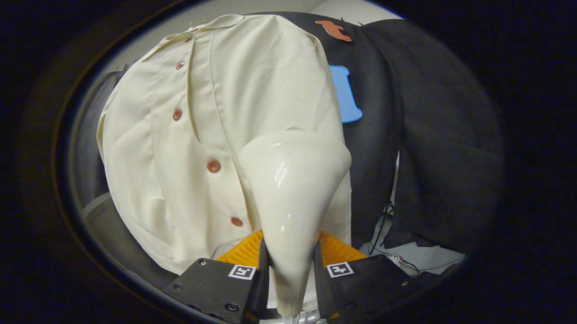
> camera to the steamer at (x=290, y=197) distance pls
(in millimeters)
Roughly 103 millimeters from the viewpoint.
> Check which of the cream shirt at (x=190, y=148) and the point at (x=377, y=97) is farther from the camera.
The point at (x=377, y=97) is further away.
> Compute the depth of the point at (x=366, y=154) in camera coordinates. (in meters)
I'd say 0.478 meters.
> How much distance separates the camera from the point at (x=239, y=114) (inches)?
I'd estimate 5.8 inches.
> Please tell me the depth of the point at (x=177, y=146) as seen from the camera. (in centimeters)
13.6 centimeters or so.
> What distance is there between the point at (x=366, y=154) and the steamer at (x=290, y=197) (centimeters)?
They're about 46.8 centimeters apart.
